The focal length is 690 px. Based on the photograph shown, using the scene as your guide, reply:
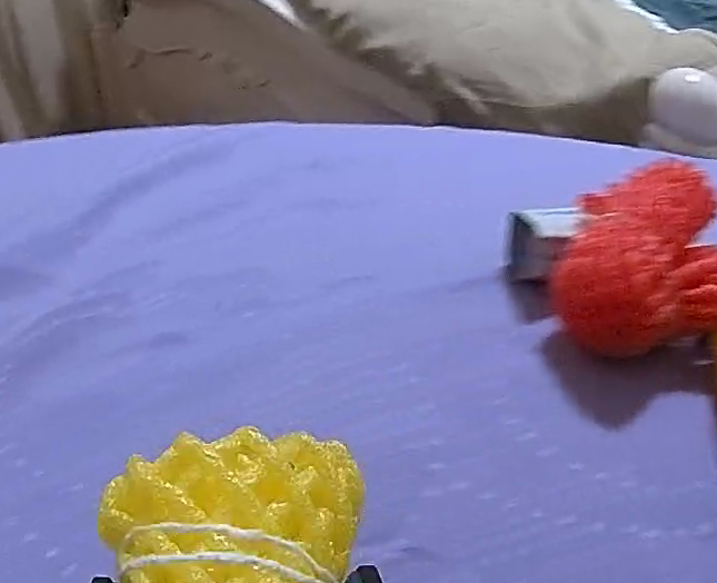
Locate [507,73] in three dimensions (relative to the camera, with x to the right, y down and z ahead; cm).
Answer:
(11.7, -16.8, 49.9)

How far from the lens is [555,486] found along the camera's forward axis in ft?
0.595

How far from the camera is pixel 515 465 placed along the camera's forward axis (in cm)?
18.7

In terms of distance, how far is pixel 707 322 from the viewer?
21.6 cm

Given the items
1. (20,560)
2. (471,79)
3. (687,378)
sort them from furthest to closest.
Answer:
1. (471,79)
2. (687,378)
3. (20,560)

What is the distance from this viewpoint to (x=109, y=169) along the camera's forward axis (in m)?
0.335

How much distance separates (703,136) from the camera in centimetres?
40.6

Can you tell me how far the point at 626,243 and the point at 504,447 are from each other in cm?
7.5

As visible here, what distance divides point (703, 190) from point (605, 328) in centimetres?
6.6

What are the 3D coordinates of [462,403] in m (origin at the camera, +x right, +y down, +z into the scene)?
(0.033, 0.033, 0.207)

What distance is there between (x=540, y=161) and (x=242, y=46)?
70.1 centimetres

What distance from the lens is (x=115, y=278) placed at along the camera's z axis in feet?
0.828

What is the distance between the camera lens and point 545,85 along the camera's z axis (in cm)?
48.2

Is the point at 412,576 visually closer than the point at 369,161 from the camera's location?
Yes

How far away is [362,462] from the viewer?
185mm

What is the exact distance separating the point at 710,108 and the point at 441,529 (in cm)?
36.7

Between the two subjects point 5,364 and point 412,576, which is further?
point 5,364

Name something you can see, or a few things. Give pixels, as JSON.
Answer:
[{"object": "red net", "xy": [633, 267]}]
